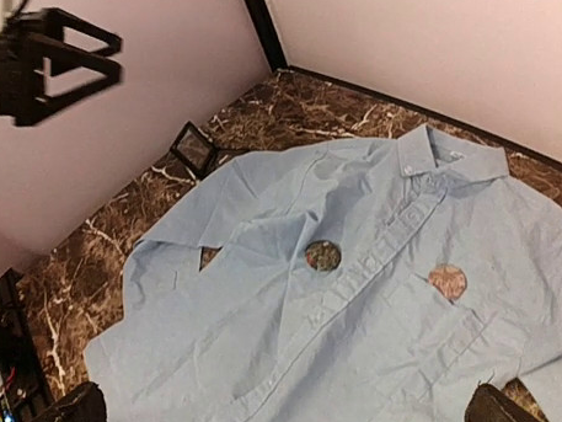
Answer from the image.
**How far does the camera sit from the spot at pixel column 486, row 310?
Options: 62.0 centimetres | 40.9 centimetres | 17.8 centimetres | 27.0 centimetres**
40.9 centimetres

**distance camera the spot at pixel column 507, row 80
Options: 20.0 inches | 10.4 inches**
20.0 inches

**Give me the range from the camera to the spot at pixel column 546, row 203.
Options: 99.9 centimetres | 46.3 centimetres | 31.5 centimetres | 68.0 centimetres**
46.3 centimetres

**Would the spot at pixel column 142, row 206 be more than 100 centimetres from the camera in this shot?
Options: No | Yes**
No

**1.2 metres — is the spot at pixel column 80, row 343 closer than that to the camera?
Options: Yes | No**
Yes

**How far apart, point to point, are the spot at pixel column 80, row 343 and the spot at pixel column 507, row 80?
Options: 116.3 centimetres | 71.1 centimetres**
71.1 centimetres

